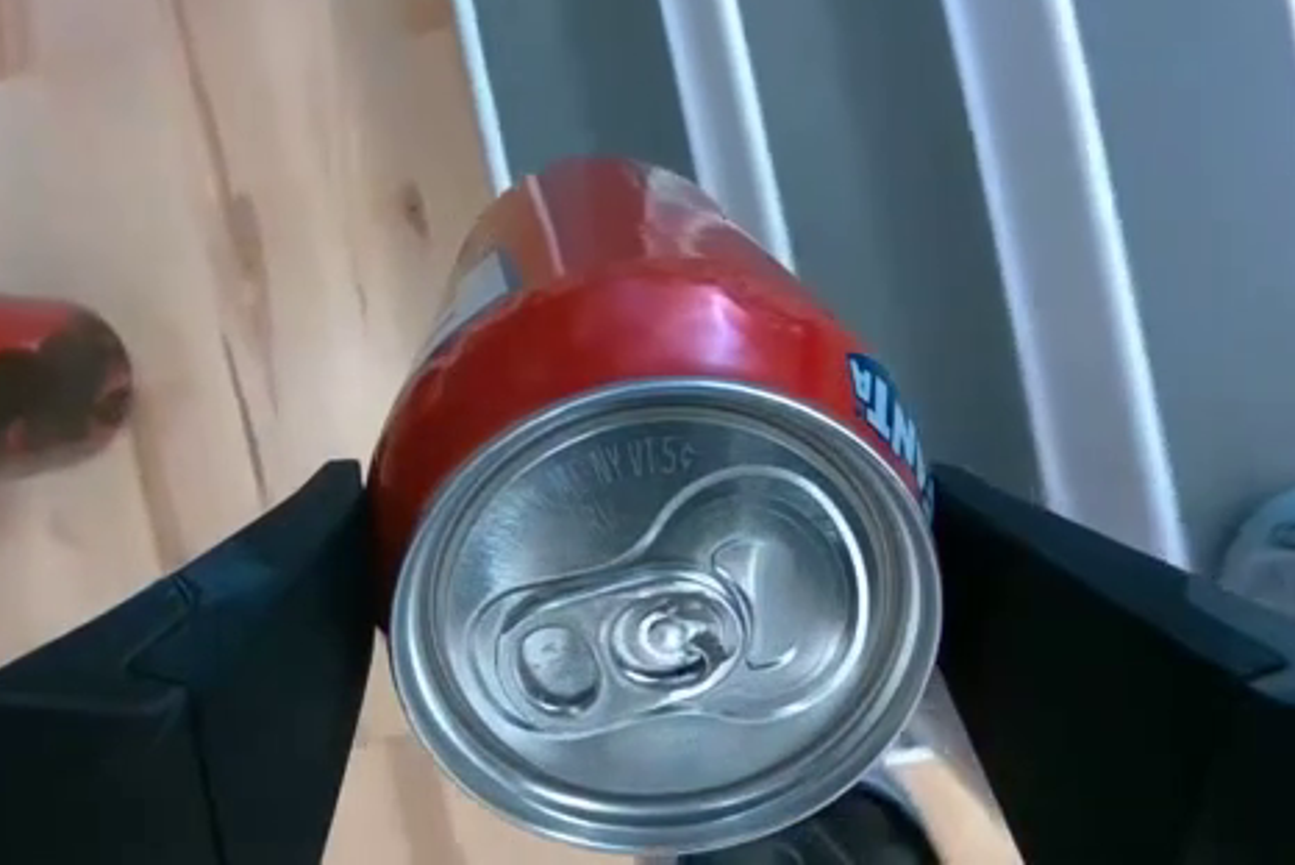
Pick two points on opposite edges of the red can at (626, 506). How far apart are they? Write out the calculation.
Actual span ~ 5.5 cm
Edges: (377, 533), (921, 475)
Span in the image = sqrt((921 - 377)**2 + (533 - 475)**2) = 547 px
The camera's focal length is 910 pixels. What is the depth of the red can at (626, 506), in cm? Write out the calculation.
Depth = focal length * actual span / span in the image = 910 * 5.5 / 547 = 9.1 cm
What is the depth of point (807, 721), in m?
0.092
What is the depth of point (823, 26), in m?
0.283
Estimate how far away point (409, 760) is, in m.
0.353
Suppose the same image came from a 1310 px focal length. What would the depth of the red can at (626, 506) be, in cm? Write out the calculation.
Depth = focal length * actual span / span in the image = 1310 * 5.5 / 547 = 13.2 cm
